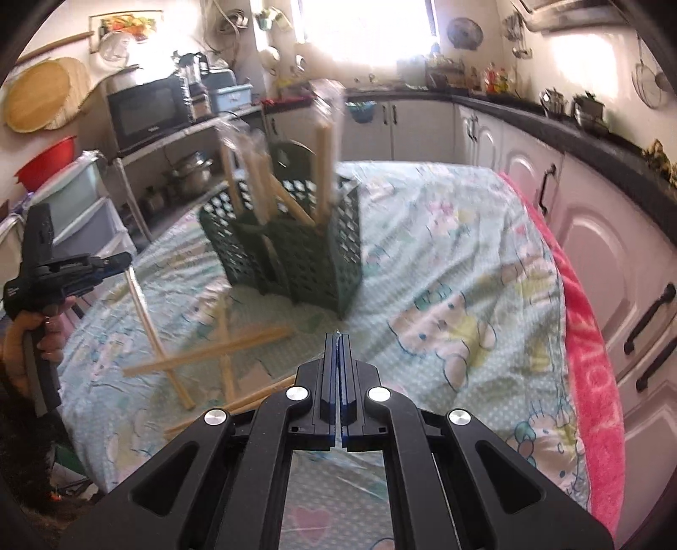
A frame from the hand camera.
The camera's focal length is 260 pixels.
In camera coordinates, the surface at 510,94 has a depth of 107.4 cm.
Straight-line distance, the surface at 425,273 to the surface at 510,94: 175.3 cm.
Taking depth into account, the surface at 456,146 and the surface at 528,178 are 101.6 cm apart.
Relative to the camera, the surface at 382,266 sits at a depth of 31.7 cm.
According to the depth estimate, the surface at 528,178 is 51.0 cm from the camera.
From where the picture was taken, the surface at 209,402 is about 20.4 cm away.
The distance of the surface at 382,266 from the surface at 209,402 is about 24.8 cm.
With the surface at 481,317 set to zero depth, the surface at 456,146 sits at 109.6 cm.
